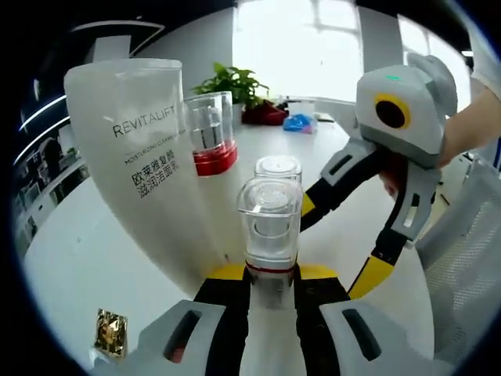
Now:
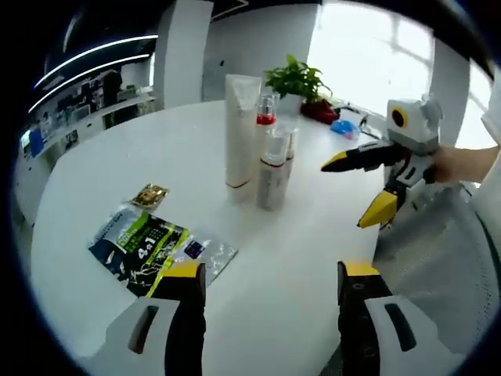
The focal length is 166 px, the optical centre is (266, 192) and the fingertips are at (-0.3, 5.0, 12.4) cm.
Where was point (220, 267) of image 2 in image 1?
out of view
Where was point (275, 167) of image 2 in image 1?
[284, 272]
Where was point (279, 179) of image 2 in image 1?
[290, 280]
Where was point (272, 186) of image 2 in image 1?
[284, 292]
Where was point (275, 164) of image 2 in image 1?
[283, 269]
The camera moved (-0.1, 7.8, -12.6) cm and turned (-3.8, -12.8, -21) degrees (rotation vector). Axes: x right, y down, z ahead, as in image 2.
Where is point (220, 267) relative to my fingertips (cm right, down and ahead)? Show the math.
Same point in image 1: out of view, so can't triangulate
Depth ≈ 17.5 cm
Right of the camera ≈ -5.4 cm
Down from the camera ≈ 8.7 cm
Offset = (right, down, depth) − fingertips = (-5.4, 8.7, 17.5) − (-0.3, 5.0, 12.4) = (-5.1, 3.7, 5.1) cm
Between the fingers? no
